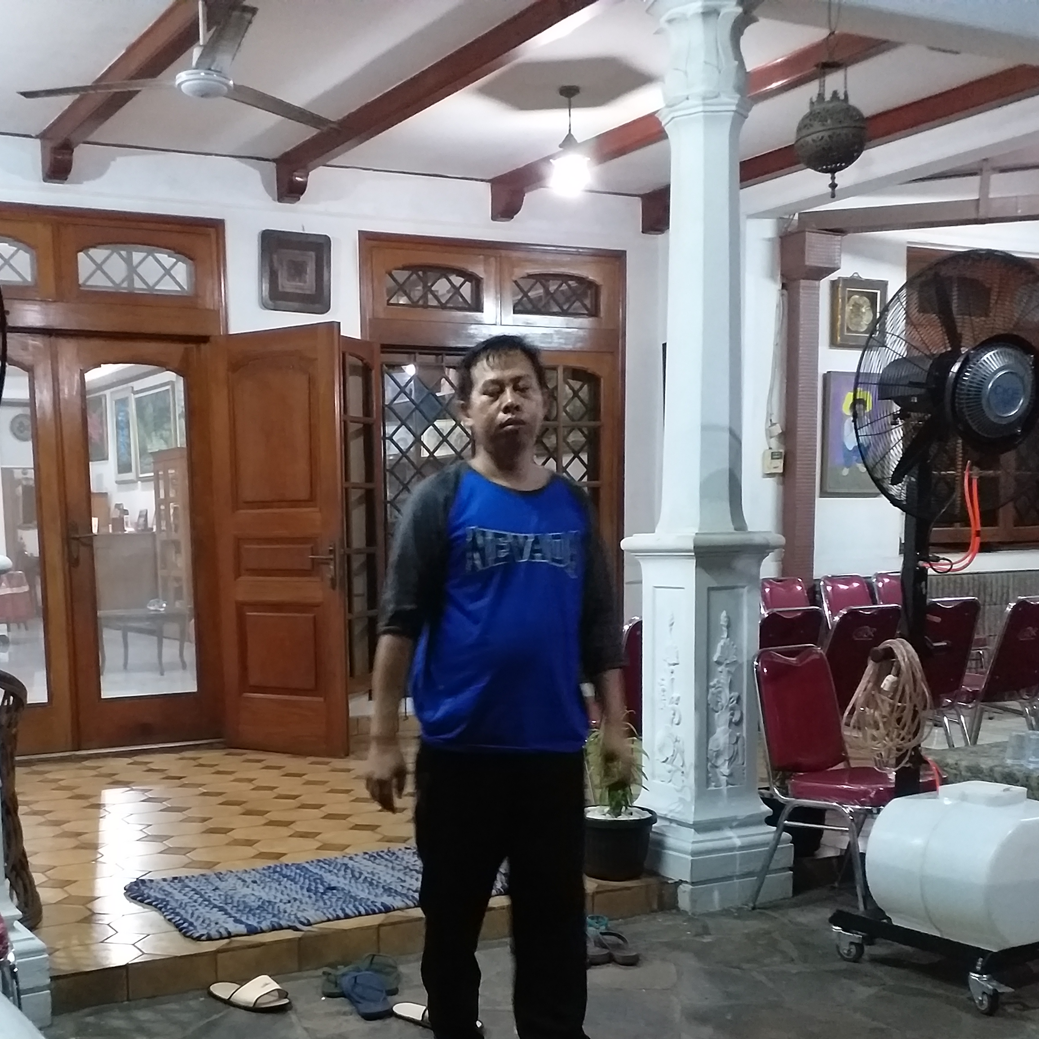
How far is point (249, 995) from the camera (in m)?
3.841
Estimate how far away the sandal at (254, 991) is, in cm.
387.8
